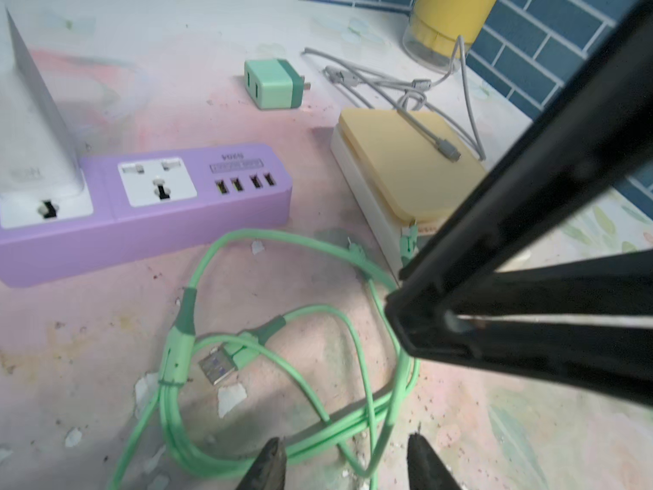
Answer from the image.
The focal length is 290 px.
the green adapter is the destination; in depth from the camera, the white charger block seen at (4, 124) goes farther
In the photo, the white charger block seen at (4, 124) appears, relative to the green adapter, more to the left.
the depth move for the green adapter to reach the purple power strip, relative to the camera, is closer
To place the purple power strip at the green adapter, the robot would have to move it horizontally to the right in the image.
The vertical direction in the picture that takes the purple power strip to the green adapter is up.
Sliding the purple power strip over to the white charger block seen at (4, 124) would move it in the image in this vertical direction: up.
